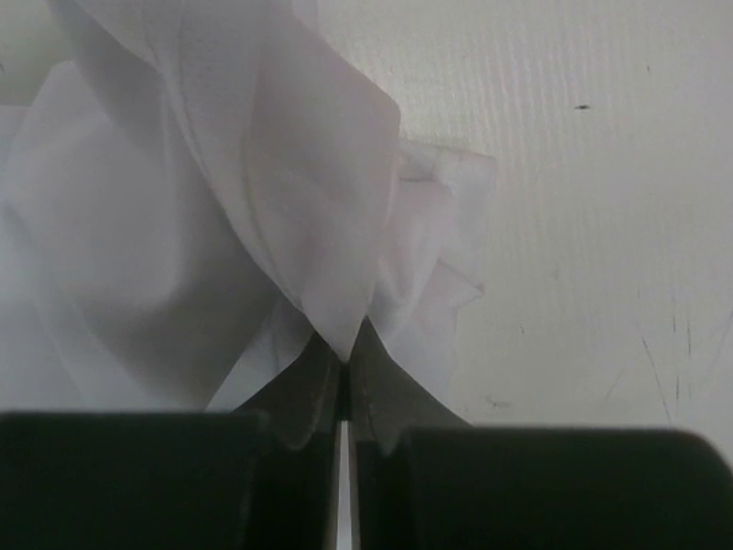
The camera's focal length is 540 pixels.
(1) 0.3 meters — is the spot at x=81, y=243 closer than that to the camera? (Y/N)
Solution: Y
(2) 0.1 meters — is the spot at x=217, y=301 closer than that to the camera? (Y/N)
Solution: N
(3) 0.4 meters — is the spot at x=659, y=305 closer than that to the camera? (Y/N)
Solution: Y
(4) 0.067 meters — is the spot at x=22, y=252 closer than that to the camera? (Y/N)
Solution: N
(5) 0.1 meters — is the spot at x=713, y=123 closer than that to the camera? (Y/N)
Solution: N
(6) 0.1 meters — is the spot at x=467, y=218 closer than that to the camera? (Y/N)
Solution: N
